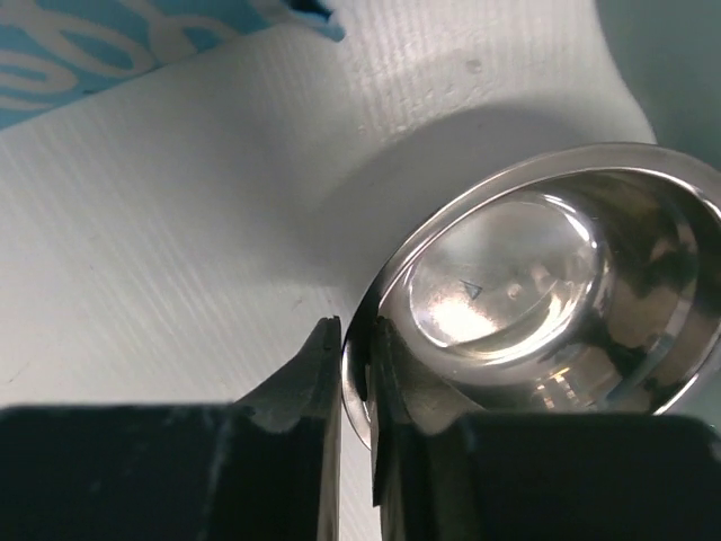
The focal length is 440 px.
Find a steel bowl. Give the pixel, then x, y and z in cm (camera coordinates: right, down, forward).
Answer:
(530, 282), at (6.6, 0.2, 17.1)

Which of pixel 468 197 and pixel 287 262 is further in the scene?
pixel 287 262

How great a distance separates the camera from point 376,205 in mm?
152

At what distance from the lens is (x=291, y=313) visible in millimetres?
170

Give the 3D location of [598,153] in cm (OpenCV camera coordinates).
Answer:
(6.2, -3.2, 11.5)

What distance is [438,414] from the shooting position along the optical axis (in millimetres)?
71

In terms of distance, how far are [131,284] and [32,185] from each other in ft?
0.139

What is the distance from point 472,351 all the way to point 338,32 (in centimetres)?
12.7

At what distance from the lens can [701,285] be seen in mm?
151

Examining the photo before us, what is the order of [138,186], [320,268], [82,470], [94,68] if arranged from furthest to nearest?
[320,268] > [138,186] > [94,68] > [82,470]

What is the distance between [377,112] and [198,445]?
0.123m

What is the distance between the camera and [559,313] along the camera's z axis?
17.8 centimetres

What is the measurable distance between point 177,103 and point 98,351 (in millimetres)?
100

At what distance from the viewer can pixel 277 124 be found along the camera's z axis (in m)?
0.135

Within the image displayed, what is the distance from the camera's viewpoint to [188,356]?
0.174m

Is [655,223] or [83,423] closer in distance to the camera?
[83,423]

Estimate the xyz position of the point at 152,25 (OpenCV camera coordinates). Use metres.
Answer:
(-0.047, -0.056, 0.098)

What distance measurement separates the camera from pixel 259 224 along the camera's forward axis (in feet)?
0.492
